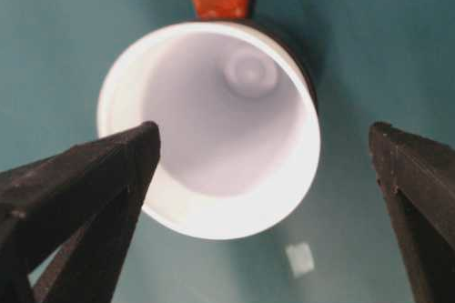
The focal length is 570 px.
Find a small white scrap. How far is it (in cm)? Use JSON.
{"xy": [298, 253], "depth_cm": 30.8}
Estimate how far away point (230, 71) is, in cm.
27.5
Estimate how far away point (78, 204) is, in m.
0.08
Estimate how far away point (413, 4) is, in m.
0.27
